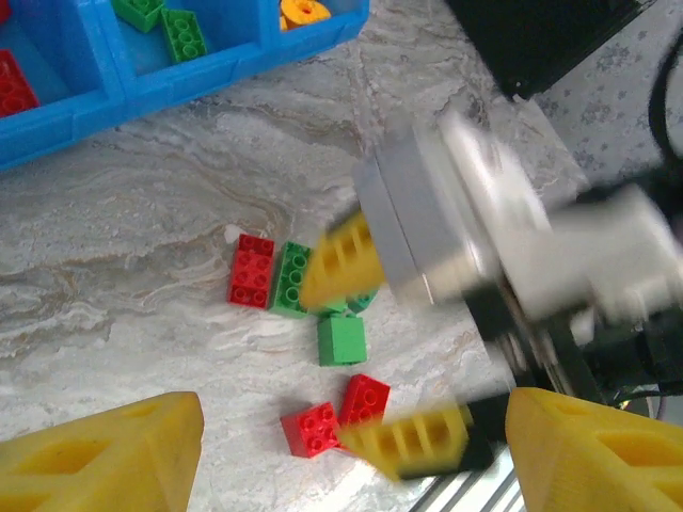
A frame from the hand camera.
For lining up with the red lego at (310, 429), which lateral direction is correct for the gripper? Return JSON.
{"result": "left"}
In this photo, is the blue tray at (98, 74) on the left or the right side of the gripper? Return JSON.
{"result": "left"}
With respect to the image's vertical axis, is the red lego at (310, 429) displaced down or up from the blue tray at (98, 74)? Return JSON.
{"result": "down"}
